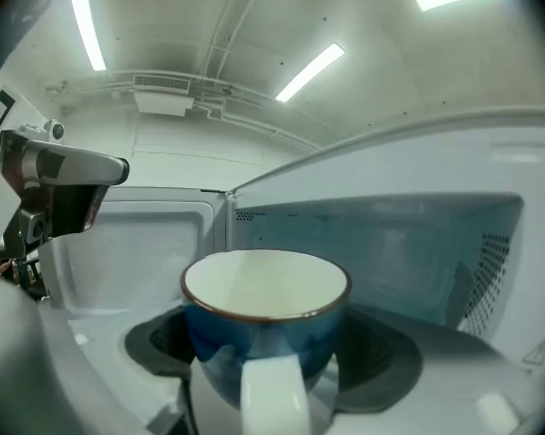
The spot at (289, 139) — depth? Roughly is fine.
3.3 metres

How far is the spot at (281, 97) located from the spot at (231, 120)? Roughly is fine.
1.1 metres

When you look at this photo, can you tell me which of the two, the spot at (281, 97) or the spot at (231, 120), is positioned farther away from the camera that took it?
The spot at (231, 120)

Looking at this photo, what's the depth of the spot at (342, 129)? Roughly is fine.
4.3 metres

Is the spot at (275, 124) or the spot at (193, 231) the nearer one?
The spot at (193, 231)

